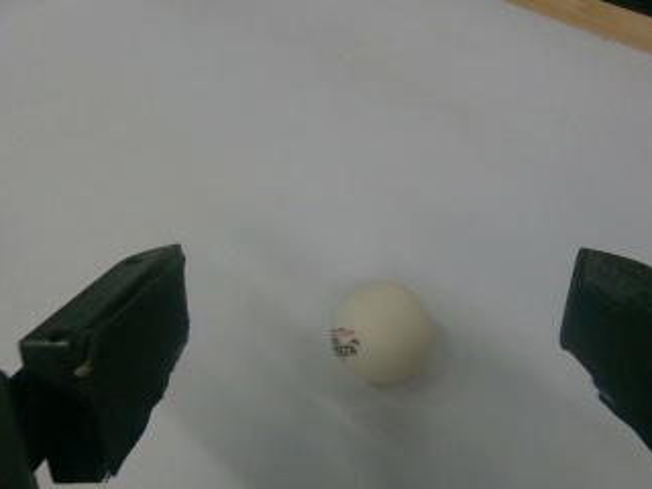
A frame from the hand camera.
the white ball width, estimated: 3.9 centimetres
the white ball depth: 16.0 centimetres
